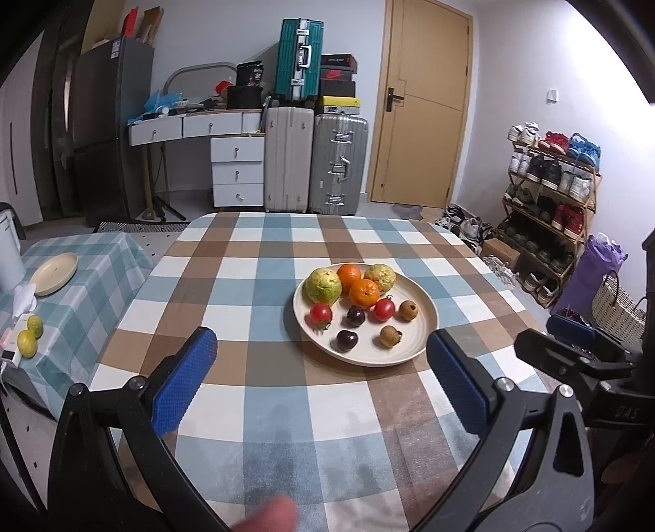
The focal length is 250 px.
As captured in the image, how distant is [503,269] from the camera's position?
4.399 feet

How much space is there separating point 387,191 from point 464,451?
2634mm

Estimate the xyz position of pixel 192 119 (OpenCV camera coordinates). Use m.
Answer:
(-0.931, -0.998, 1.442)

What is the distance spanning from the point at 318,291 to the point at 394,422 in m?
0.21

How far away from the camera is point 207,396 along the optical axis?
0.24 meters

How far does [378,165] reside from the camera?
2.44 m

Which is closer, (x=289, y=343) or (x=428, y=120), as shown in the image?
(x=289, y=343)

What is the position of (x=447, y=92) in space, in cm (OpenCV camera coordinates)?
(136.4, -180.4, 204.7)

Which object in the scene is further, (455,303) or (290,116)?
(290,116)

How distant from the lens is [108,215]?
161.0 cm

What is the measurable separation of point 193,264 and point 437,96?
9.147 feet

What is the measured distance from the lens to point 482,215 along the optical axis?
2270 mm

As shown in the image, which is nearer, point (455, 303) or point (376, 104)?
point (455, 303)

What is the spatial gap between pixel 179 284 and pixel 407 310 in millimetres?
396

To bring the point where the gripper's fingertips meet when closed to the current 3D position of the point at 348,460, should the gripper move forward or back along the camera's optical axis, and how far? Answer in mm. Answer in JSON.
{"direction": "forward", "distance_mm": 63}

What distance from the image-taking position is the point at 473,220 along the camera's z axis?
2.09 metres

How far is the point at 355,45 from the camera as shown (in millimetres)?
1783

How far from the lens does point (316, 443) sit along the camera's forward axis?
0.21 meters

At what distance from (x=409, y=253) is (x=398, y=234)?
10.7 centimetres

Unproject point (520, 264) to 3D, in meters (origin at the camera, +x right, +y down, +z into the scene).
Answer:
(1.486, 0.047, 1.463)

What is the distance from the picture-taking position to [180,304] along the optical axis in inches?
14.35

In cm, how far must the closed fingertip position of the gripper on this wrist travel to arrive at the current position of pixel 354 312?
23.7

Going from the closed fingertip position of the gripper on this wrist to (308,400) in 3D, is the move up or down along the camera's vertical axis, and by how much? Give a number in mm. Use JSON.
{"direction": "down", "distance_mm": 129}

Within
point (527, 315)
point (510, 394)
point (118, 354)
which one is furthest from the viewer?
point (527, 315)

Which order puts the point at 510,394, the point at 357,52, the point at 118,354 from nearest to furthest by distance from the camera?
the point at 510,394, the point at 118,354, the point at 357,52

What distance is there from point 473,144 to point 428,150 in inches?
24.33

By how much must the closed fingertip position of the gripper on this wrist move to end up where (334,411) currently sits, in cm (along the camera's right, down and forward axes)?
(1.4, 13.7, 11.6)
